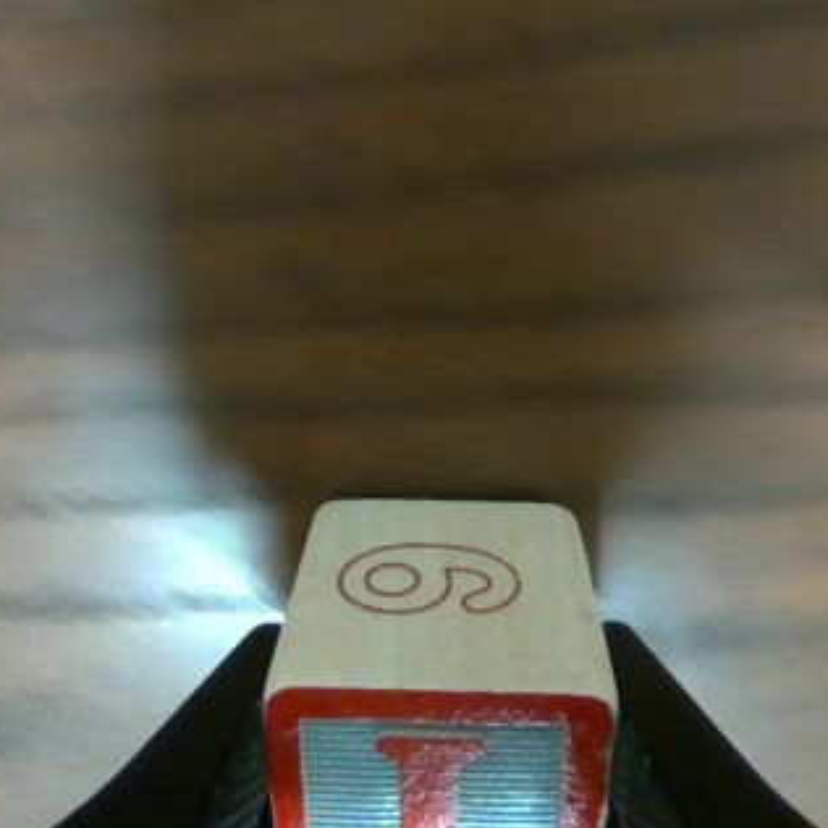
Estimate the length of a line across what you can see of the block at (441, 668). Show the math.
True size ≈ 2.9 cm
Endpoints: (271, 668), (609, 668)
Size in pixels = 609 − 271 = 338 px
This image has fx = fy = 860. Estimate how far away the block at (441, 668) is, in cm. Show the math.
Depth = focal length × true size ÷ size in pixels = 860 × 2.9 ÷ 338 = 7.4 cm
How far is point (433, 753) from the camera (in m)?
0.07
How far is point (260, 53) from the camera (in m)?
0.08
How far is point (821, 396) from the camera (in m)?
0.10
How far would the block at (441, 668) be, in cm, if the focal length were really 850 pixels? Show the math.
Depth = focal length × true size ÷ size in pixels = 850 × 2.9 ÷ 338 = 7.3 cm
